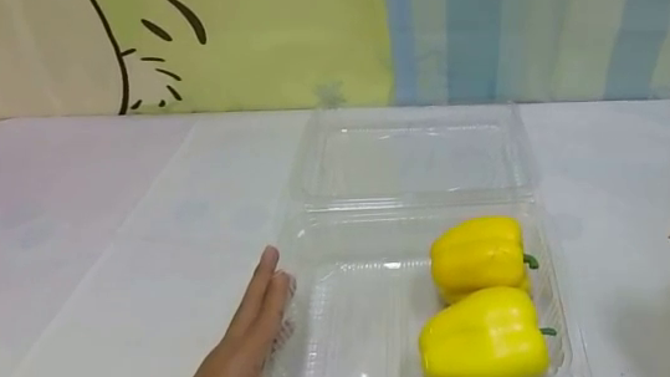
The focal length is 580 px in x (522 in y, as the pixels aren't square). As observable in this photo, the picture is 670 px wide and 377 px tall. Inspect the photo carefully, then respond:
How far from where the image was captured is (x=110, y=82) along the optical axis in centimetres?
67.4

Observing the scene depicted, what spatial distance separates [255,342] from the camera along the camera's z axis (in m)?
0.417

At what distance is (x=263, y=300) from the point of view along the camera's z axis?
0.449 metres

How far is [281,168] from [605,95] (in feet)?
1.221

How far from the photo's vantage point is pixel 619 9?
52.7 cm

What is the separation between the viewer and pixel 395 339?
486mm

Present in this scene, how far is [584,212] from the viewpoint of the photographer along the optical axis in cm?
53.1

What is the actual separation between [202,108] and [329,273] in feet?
0.922

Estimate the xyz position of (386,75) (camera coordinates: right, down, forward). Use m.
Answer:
(0.054, -0.137, 0.641)

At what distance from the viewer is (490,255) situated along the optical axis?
44.1 centimetres

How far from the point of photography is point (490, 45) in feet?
1.874

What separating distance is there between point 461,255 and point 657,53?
0.358 meters

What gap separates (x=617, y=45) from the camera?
568 millimetres

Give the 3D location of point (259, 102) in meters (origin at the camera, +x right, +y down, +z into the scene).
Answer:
(-0.084, -0.109, 0.689)

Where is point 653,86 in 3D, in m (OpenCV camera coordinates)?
(0.365, -0.124, 0.609)
